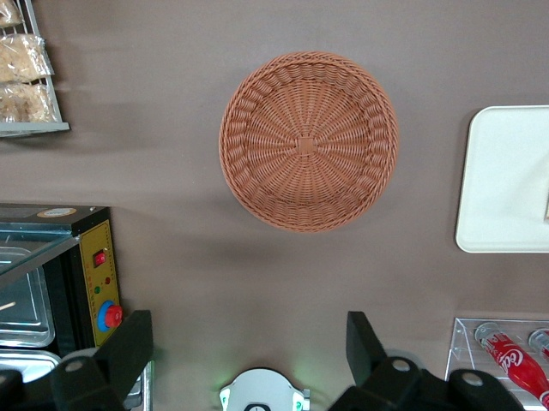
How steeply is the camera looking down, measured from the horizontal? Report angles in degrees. Roughly 75 deg.
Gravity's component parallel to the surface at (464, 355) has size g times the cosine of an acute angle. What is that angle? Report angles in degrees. Roughly 85 deg.
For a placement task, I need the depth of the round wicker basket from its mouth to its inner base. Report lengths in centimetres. Roughly 5.0 cm.
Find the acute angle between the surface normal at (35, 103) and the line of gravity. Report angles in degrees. Roughly 15 deg.
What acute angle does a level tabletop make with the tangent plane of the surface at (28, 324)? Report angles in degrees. Roughly 3 deg.
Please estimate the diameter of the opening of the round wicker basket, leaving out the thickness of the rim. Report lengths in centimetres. Roughly 27.3 cm.
